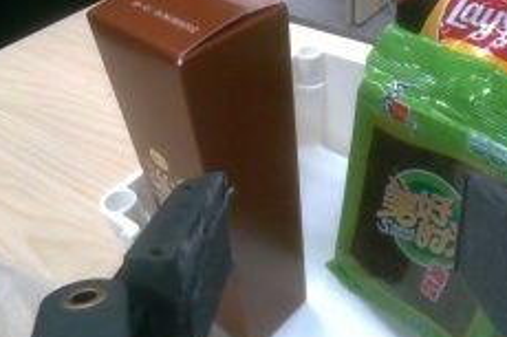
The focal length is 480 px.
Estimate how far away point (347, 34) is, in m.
1.797
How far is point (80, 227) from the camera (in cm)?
34.4
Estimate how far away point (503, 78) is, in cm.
18.8
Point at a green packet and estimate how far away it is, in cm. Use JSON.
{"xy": [452, 117], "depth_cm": 19.9}
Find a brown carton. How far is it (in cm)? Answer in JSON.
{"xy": [190, 31], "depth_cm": 15.0}
